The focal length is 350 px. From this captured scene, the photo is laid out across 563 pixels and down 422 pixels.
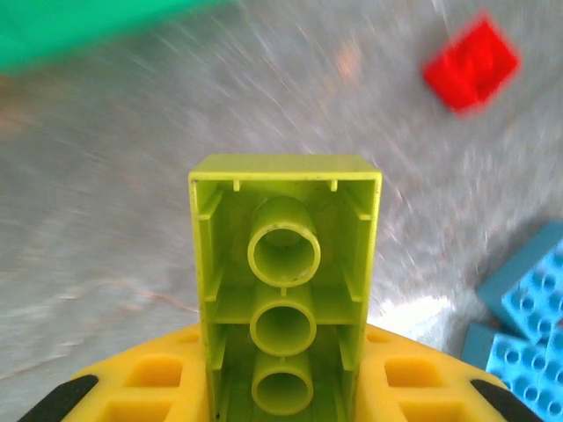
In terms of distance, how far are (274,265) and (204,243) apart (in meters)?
0.016

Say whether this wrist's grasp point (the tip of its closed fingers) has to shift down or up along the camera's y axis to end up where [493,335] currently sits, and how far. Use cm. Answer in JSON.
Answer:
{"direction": "down", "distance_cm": 2.9}

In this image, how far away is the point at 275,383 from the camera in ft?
0.269

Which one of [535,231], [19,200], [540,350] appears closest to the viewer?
[19,200]

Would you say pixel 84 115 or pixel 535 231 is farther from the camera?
pixel 535 231

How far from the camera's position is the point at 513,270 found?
0.612 ft

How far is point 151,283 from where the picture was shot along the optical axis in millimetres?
167

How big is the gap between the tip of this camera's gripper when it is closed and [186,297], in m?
0.089

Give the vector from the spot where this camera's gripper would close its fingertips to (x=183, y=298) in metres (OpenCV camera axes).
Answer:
(-0.047, 0.008, 0.076)

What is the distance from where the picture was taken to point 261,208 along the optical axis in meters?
0.077

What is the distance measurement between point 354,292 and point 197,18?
15.7 centimetres

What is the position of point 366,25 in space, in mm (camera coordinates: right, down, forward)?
(47, -98, 181)

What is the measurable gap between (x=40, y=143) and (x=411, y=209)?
0.187 metres

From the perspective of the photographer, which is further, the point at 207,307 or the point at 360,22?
the point at 360,22

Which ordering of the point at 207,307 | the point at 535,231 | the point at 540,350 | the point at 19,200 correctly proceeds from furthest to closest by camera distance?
1. the point at 535,231
2. the point at 540,350
3. the point at 19,200
4. the point at 207,307

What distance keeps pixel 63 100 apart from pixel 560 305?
0.264 m

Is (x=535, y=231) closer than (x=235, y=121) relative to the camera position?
No

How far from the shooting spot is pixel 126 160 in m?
0.164

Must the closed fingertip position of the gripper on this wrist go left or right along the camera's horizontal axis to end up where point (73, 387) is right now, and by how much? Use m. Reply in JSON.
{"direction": "left", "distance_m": 0.037}

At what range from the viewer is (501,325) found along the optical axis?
194mm

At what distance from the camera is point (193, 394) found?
61mm

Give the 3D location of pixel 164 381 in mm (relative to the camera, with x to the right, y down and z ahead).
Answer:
(-23, 35, 71)

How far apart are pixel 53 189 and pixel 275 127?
11.0 cm

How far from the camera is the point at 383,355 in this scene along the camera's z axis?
0.071 meters

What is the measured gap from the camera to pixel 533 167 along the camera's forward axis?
198mm

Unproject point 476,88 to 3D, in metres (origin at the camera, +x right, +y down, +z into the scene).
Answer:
(0.098, -0.061, 0.169)

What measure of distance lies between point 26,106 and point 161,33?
0.231 feet
